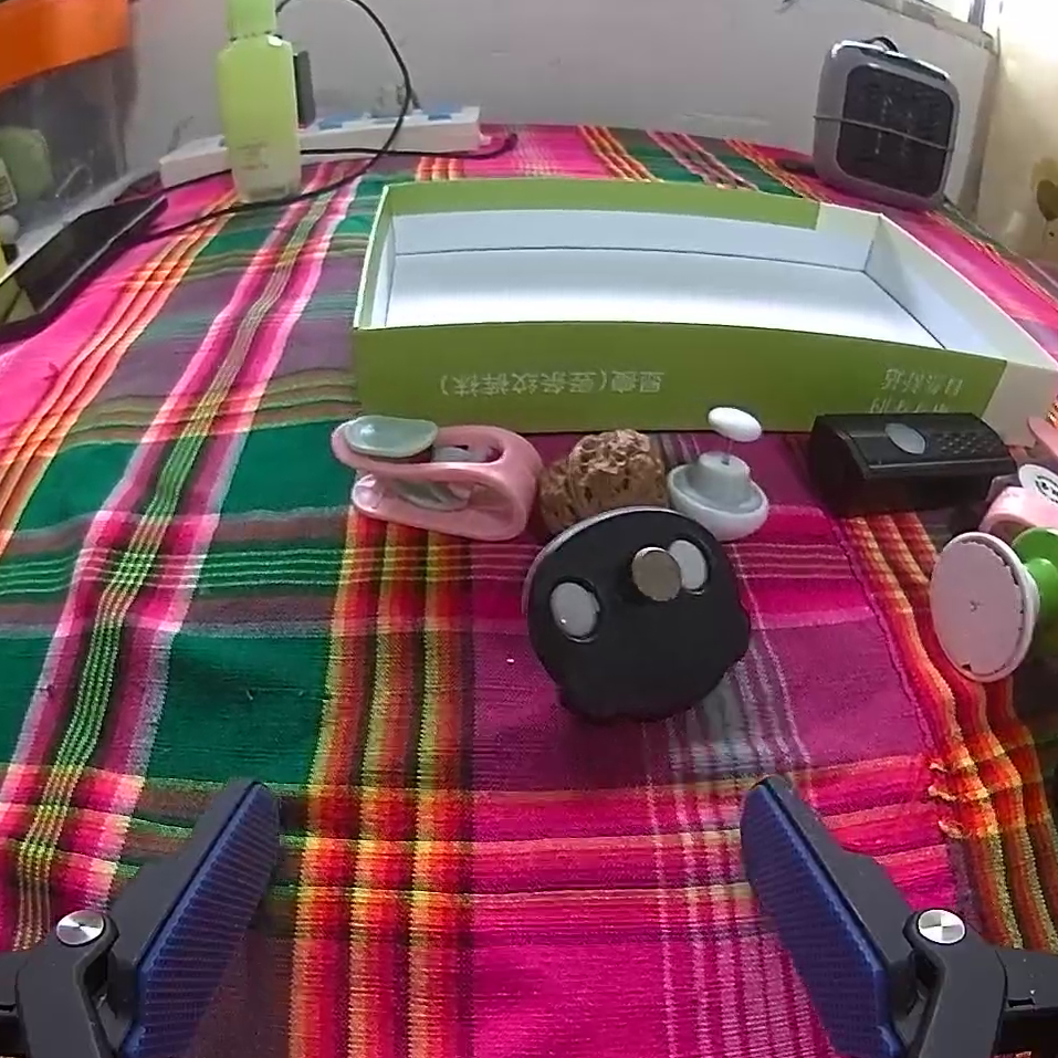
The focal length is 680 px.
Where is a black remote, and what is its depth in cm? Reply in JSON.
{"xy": [909, 459], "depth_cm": 15.5}
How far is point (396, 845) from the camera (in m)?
0.114
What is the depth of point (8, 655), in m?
0.139
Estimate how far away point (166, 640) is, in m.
0.141
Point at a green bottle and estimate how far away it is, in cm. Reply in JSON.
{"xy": [259, 92], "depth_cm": 30.2}
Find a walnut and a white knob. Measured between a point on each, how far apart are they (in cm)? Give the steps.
Walnut: at (601, 484), depth ≈ 14.0 cm
White knob: at (718, 495), depth ≈ 15.1 cm
Difference in the image plane ≈ 2.9 cm
Depth difference = 15.1 - 14.0 = 1.1 cm
Straight-line distance = √(difference in the image plane² + depth difference²) = √(2.9² + 1.1²) = 3.1 cm
